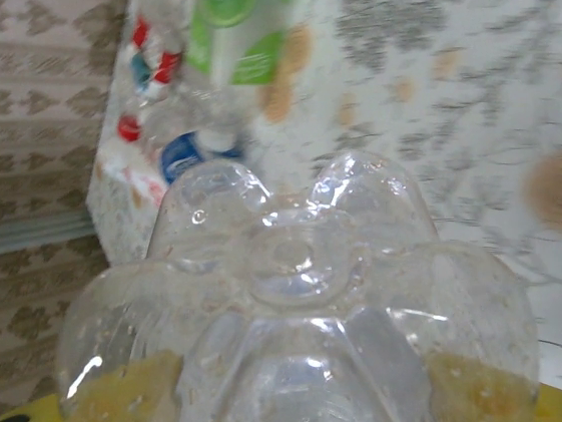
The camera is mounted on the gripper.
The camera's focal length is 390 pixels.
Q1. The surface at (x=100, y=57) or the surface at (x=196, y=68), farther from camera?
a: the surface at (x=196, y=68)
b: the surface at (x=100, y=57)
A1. b

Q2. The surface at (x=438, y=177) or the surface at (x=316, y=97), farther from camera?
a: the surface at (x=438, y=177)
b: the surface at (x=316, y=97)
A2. b

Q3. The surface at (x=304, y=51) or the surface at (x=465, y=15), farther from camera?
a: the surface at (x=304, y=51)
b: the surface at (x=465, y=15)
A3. a

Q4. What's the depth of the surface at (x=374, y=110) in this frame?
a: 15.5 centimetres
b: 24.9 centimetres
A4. b

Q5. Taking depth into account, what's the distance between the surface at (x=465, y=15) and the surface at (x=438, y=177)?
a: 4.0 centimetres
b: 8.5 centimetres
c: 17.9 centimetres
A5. b

